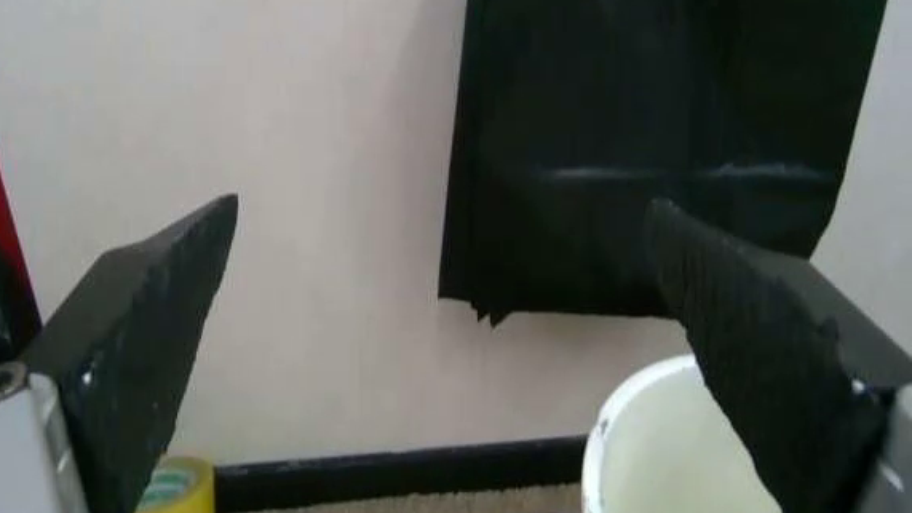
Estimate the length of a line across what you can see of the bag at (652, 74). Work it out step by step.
True span ≈ 31.3 cm
Endpoints: (461, 57), (864, 93)
Apparent span = √((864 - 461)² + (93 - 57)²) = 405 px
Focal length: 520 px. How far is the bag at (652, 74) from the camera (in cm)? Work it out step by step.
Distance = focal length × true span / apparent span = 520 × 31.3 / 405 = 40.2 cm
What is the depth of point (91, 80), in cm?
46.8
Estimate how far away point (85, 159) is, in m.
0.49
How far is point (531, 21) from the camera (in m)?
0.40
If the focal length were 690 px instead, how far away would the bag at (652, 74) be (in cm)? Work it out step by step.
Distance = focal length × true span / apparent span = 690 × 31.3 / 405 = 53.3 cm
